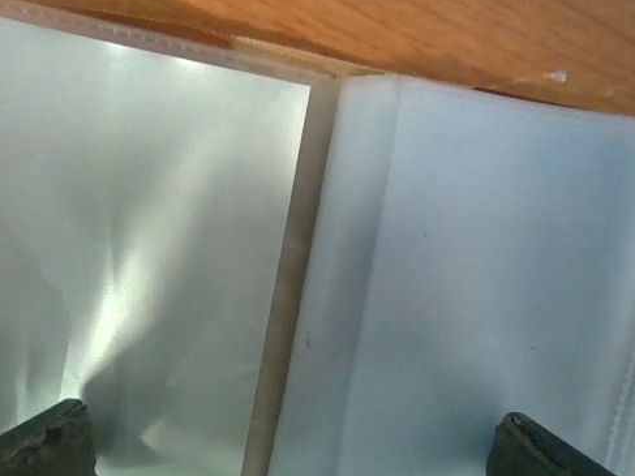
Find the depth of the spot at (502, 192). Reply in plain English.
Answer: I'd estimate 8.8 cm.
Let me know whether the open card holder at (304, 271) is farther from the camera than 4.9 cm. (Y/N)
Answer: Y
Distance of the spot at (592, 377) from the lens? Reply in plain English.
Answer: Looks like 9.3 cm.
